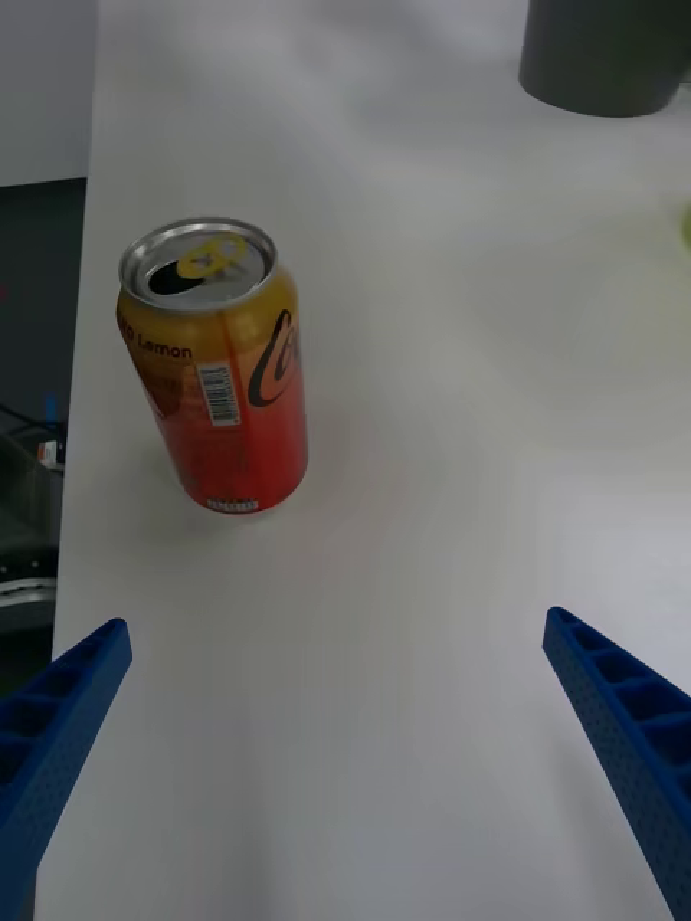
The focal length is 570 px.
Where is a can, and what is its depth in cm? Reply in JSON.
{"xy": [215, 334], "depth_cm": 18.3}
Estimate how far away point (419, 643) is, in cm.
23.7
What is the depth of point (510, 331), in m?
0.36
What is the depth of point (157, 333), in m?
0.18
